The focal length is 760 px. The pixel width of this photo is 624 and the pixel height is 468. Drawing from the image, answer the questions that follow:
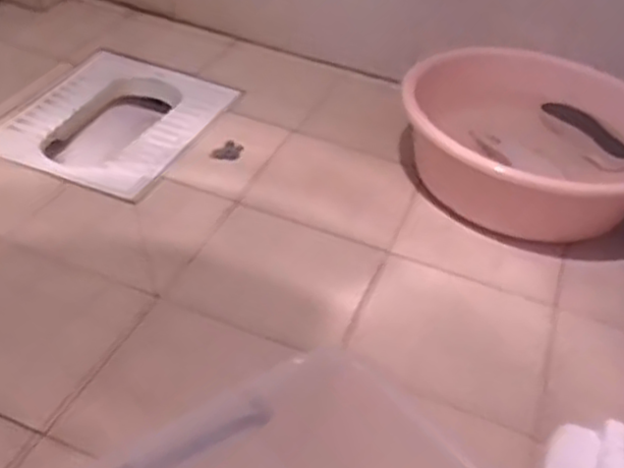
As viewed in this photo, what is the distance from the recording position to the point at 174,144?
1527 millimetres

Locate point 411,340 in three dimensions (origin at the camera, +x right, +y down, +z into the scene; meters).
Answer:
(0.158, 0.168, 1.214)

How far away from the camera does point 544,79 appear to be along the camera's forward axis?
160.7 centimetres

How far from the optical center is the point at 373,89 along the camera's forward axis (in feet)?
6.096

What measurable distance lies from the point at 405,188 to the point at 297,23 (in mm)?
780

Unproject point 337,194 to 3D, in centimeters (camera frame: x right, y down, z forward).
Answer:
(5.0, -7.7, 149.8)

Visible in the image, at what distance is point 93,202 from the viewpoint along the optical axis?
4.406 ft

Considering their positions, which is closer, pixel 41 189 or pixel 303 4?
pixel 41 189

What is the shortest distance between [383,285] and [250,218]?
281 mm

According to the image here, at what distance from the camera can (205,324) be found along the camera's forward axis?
116.7 cm

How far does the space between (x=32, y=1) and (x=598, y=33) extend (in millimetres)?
1368

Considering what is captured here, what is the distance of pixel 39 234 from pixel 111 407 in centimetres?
45.8

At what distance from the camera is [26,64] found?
184.8 cm

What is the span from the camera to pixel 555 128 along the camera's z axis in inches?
62.55

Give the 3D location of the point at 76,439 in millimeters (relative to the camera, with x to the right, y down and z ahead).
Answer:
(-299, 261, 962)

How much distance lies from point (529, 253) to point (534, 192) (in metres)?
0.120

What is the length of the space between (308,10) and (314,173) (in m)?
0.721

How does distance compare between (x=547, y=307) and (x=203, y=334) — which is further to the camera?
(x=547, y=307)

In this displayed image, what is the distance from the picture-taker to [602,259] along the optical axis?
1528 mm

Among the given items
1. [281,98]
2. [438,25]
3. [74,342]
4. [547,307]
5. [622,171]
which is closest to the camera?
[74,342]

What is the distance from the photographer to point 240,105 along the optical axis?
1.771 m

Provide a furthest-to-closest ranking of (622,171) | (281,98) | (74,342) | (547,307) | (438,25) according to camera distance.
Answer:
(438,25) > (281,98) > (622,171) > (547,307) > (74,342)

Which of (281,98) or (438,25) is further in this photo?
(438,25)
